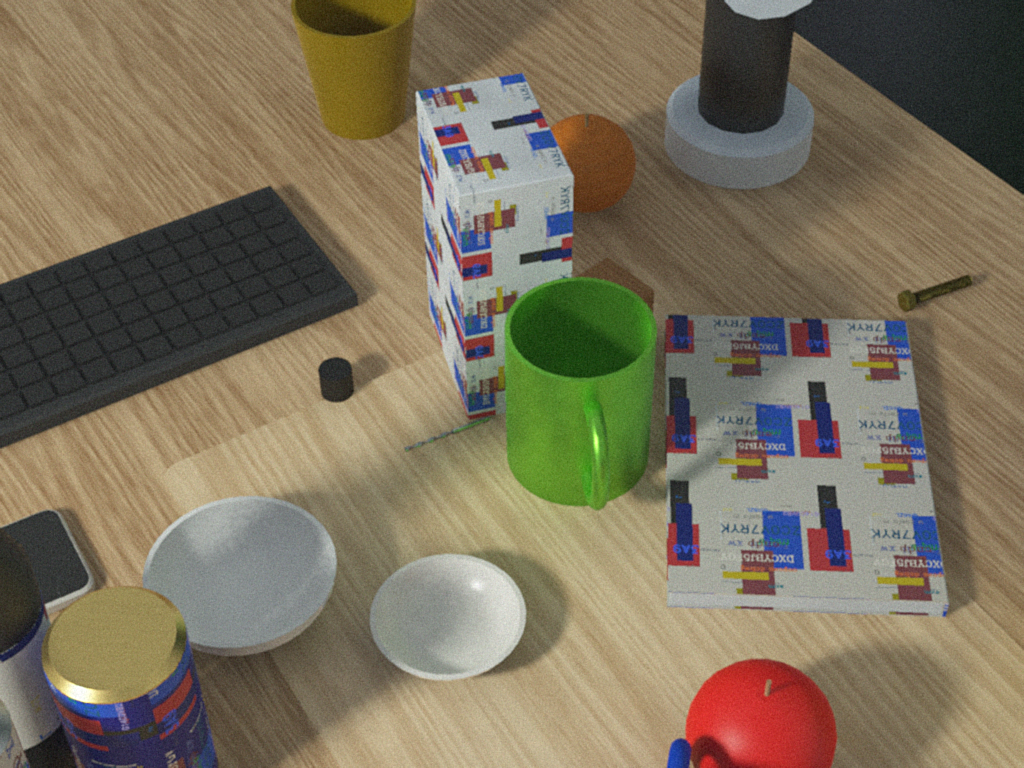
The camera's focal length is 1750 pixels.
Which one is closer up, the cup @ 357,65 or the bowl @ 243,573?
Answer:
The bowl.
Which one is closer up, the cap @ 336,379 or the point at 47,147?
Answer:
The cap @ 336,379.
Which one is closer up, the point at 193,276 or the point at 447,649?
Answer:
The point at 447,649.
Which one is closer up, the point at 317,26 or the point at 368,489?
Answer:
The point at 368,489.
What is the depth value of the point at 543,333?
Answer:
Roughly 1016 millimetres.
From where this photo was taken, how far away is the point at 121,332?
Answer:
Roughly 1093 millimetres.
